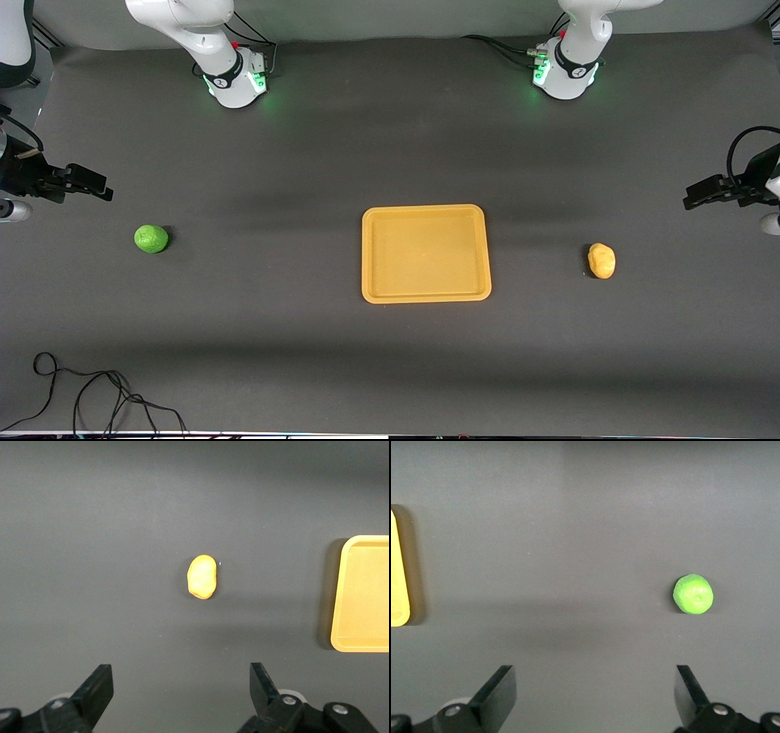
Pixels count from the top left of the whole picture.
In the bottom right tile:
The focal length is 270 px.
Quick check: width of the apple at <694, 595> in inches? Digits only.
2.8
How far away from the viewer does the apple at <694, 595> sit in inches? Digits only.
19.6
